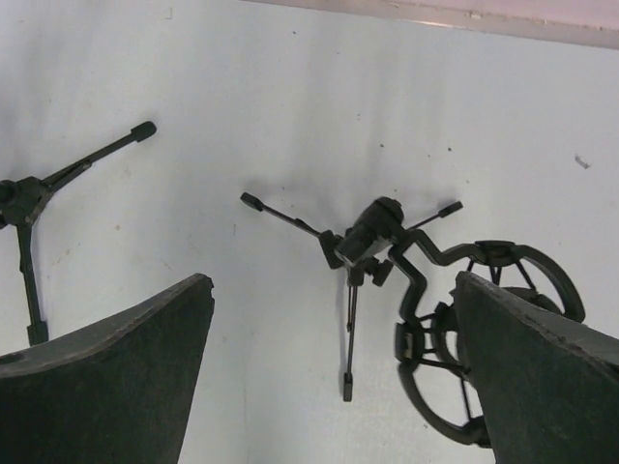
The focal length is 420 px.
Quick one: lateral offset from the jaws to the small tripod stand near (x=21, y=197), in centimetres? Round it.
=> 25 left
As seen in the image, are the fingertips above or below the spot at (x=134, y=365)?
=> above
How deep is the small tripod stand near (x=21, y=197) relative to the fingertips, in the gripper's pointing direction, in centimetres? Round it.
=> 15
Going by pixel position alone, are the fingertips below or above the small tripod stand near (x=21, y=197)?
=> below
